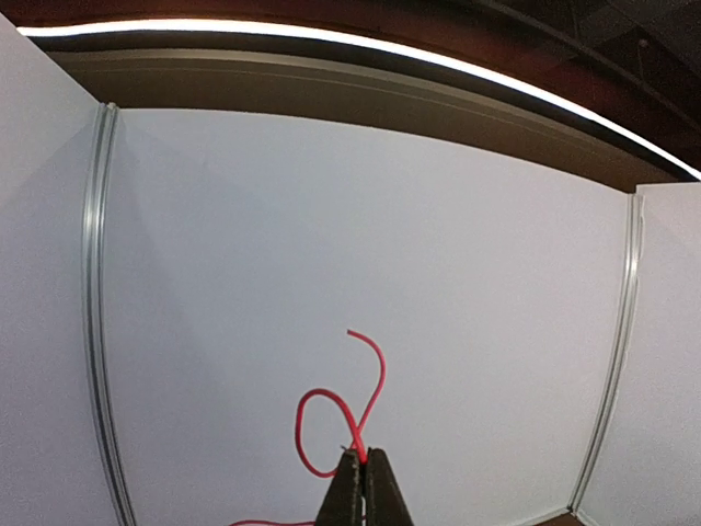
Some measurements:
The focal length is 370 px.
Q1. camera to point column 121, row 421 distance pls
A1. 55.3 cm.

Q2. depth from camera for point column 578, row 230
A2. 76.1 cm.

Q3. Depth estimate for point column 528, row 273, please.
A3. 73.2 cm.

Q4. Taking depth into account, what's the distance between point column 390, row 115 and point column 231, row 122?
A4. 237.5 cm.

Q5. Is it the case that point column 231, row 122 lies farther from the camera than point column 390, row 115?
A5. No.

